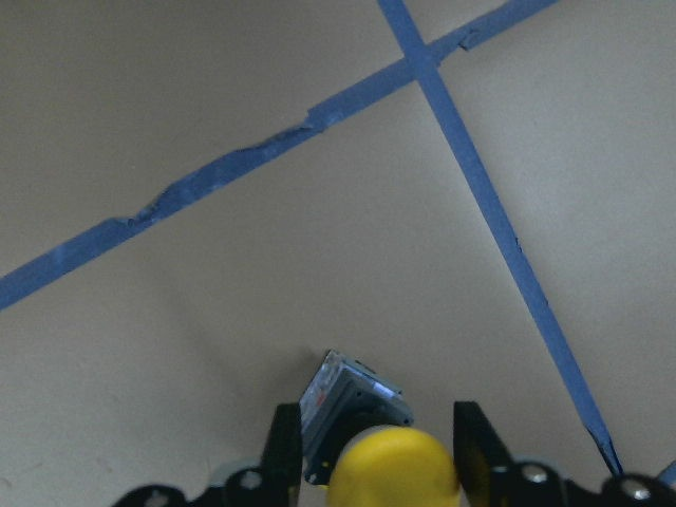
Give the pixel coordinates of a yellow btn.
=> (x=393, y=471)
